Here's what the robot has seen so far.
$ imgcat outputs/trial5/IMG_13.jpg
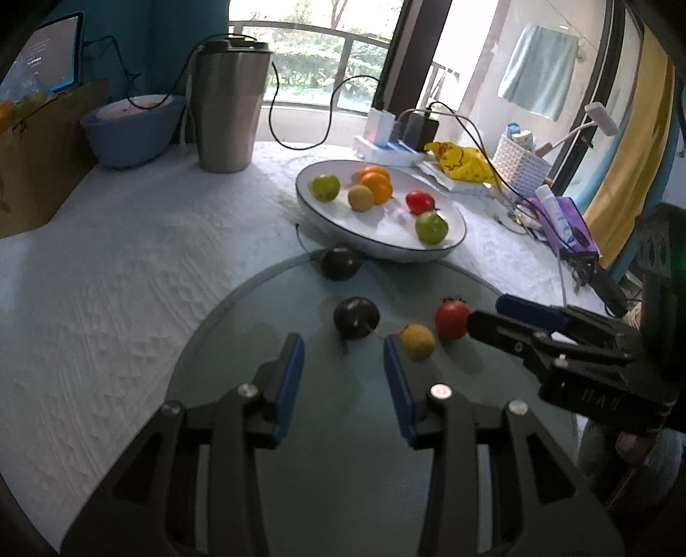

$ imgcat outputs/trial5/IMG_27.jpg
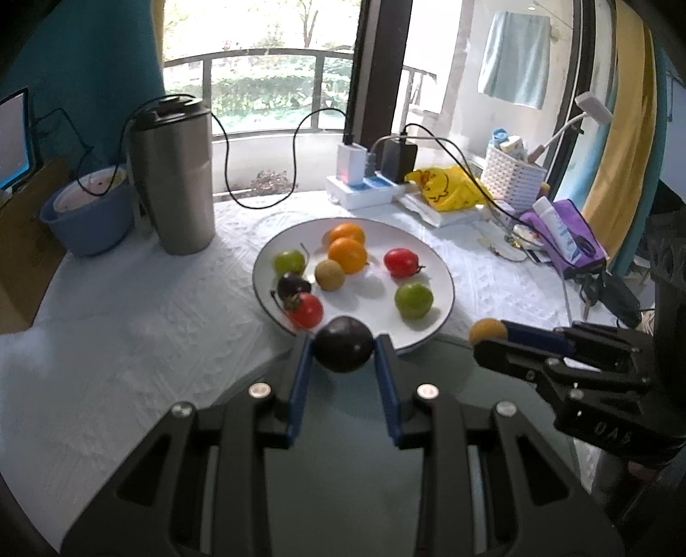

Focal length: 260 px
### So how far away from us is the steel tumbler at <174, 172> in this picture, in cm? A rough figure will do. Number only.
20

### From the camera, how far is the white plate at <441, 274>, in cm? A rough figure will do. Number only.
24

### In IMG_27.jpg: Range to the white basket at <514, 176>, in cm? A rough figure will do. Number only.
36

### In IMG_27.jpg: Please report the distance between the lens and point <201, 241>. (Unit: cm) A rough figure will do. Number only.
26

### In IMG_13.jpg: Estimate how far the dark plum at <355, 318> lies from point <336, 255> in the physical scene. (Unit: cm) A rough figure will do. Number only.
5

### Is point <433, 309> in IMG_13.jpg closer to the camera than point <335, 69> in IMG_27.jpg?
Yes.

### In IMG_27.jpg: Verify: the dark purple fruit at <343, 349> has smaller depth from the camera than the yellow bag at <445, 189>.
Yes.

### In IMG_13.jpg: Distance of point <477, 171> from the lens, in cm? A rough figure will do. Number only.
37

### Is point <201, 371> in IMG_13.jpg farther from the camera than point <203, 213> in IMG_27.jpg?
No.

